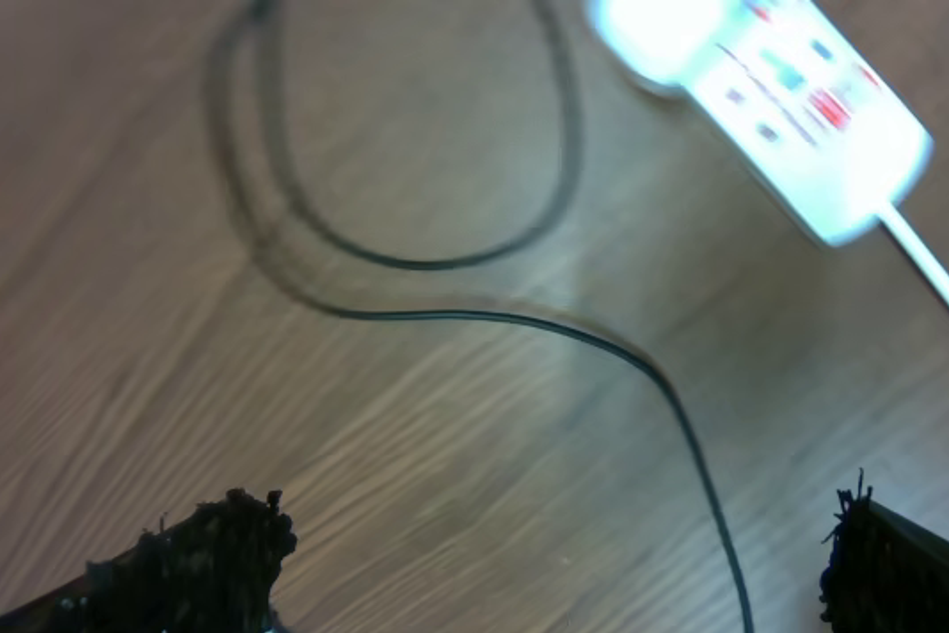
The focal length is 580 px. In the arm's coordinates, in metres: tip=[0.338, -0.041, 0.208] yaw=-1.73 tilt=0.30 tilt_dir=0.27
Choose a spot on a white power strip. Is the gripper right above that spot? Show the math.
White power strip: at (754, 56)
Going straight down, the gripper lands at: (616, 320)
Error right in the image ≈ 0.060 m
Error up in the image ≈ 0.124 m
Image right, in the arm's axes = (cos(yaw), sin(yaw)) = (cos(-1.73), sin(-1.73)) = (-0.159, -0.987)
Image up, in the arm's axes = (-sin(yaw), cos(yaw)) = (0.987, -0.159)
Move = error right × image right + error up × image up = 0.060 × (-0.159, -0.987) + 0.124 × (0.987, -0.159) = (0.113, -0.079) m
Goal = tip + move = (0.338, -0.041) + (0.113, -0.079) = (0.451, -0.120) m
Length of the move = √(0.113² + (-0.079)²) = 0.138 m
Lined up (within 0.02 m)? 0.138 ≥ 0.02, so no
